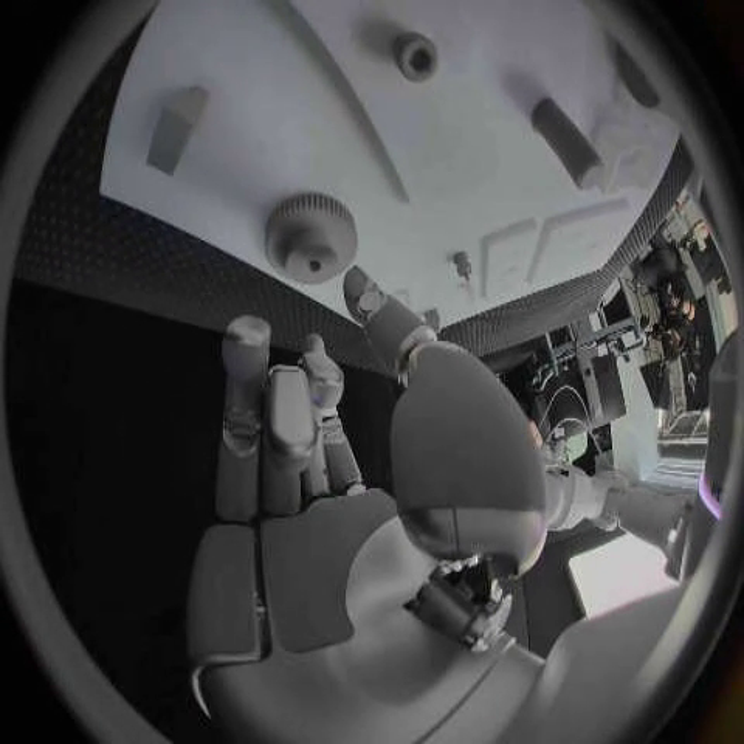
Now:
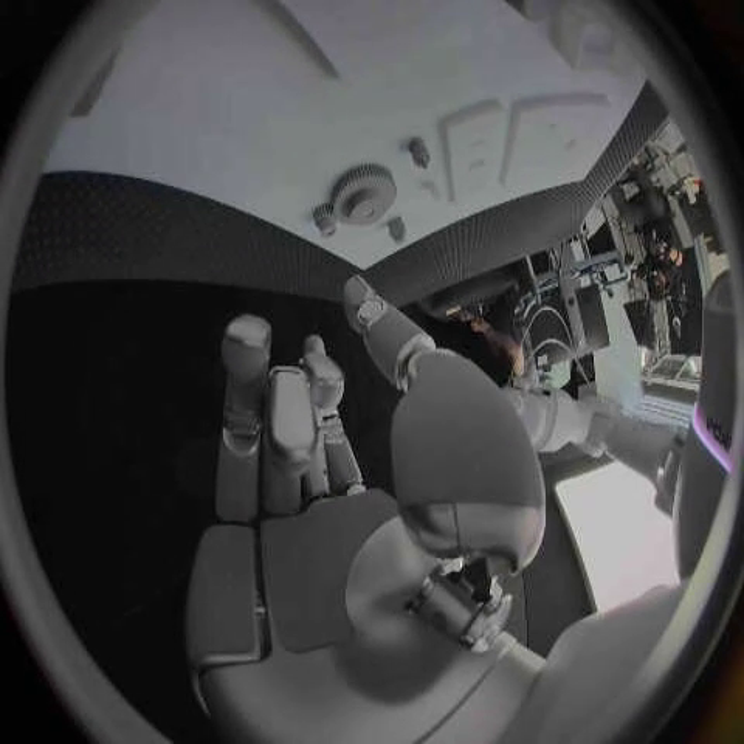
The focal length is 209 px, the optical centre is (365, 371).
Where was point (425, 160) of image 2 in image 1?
[467, 272]
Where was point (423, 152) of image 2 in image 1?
[466, 265]
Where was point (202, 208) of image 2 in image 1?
[264, 282]
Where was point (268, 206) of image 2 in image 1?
[325, 293]
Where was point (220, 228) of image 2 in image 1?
[277, 301]
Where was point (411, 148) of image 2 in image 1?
[456, 259]
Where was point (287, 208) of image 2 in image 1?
[341, 296]
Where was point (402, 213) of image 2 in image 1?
[438, 306]
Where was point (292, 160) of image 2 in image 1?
[354, 261]
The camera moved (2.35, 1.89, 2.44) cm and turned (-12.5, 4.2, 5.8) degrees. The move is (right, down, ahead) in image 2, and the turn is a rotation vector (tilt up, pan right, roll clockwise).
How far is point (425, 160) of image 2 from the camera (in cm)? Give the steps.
Same point in image 1: (467, 272)
Lens distortion: too large to triangulate
Depth: about 12.7 cm
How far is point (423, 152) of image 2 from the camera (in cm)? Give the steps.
Same point in image 1: (466, 265)
Lens distortion: too large to triangulate
Depth: about 12.4 cm
